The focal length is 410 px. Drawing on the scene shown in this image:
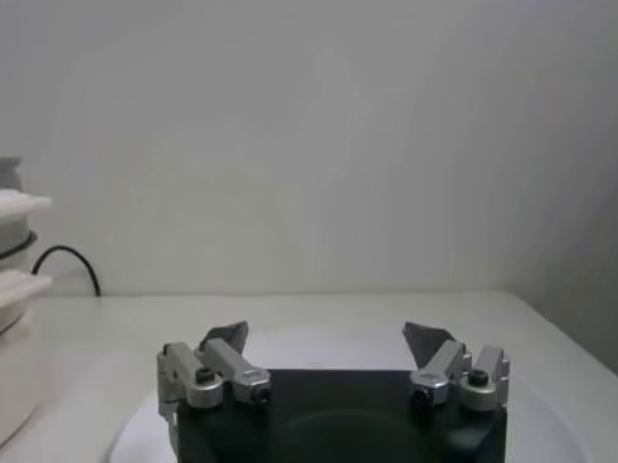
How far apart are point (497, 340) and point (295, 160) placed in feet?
1.130

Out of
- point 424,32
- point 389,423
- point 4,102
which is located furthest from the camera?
point 4,102

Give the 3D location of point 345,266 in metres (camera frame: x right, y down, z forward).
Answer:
(0.054, 0.052, 0.616)

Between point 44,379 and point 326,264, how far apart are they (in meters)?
0.372

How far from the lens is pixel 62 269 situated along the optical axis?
2.110 ft

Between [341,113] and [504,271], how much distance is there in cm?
33.0

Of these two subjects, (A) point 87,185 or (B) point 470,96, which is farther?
(A) point 87,185

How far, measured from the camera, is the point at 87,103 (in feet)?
1.927

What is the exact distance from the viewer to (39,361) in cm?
36.6

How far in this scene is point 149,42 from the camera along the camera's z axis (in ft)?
1.835

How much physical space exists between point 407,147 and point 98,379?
0.465 m

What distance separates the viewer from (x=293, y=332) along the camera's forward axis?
1.558ft

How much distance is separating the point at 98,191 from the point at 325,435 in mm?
595

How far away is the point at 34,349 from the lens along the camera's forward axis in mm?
357

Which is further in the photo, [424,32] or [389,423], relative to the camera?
[424,32]

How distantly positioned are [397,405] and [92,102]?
61.1cm

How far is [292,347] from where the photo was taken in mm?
439

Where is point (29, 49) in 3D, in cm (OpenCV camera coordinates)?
(-39.3, -25.5, 57.4)

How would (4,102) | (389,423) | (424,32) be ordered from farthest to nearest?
(4,102) → (424,32) → (389,423)

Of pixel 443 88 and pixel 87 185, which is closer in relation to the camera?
pixel 443 88

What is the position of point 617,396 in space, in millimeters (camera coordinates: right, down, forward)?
(269, 144, 357)

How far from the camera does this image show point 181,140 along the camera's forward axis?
0.588 meters

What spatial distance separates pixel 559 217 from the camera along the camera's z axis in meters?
0.584
